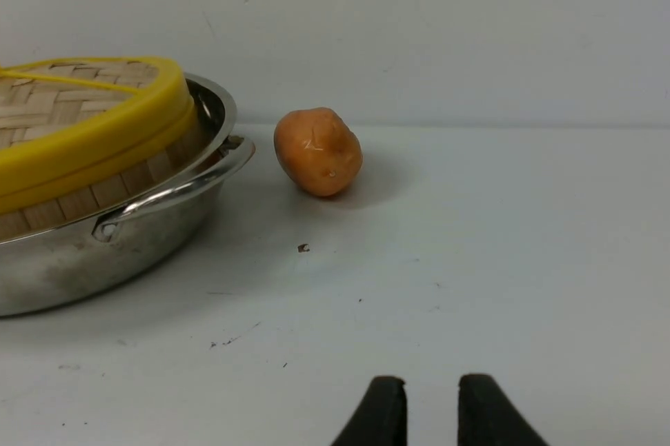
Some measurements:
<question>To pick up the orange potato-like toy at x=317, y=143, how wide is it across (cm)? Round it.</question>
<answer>7 cm</answer>
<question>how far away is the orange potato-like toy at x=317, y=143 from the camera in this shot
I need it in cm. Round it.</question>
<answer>45 cm</answer>
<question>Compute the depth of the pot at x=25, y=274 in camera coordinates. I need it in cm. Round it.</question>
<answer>34 cm</answer>
